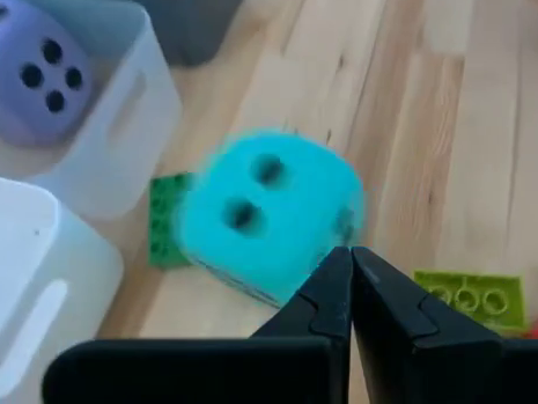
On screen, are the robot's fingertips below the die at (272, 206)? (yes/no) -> Yes.
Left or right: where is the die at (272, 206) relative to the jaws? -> left
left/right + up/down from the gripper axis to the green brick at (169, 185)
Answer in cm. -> left by 11.6 and down by 2.6
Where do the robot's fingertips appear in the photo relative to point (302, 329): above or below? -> Above.
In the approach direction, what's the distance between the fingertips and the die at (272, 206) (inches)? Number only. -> 2.8
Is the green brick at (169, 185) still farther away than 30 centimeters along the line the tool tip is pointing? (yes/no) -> No.
